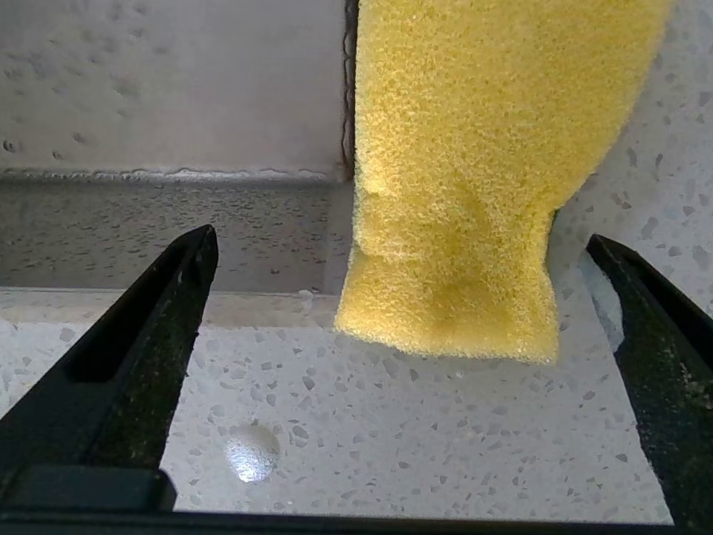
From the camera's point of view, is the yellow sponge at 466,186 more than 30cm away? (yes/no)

No.

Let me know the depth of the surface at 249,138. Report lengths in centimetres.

Relative to the camera, the surface at 249,138 sits at a depth of 16.2cm.

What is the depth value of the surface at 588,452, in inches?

From the viewpoint of this photo, the surface at 588,452 is 6.0in away.

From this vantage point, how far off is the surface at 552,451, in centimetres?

The depth of the surface at 552,451 is 15.3cm.

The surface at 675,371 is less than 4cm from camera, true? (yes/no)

No.

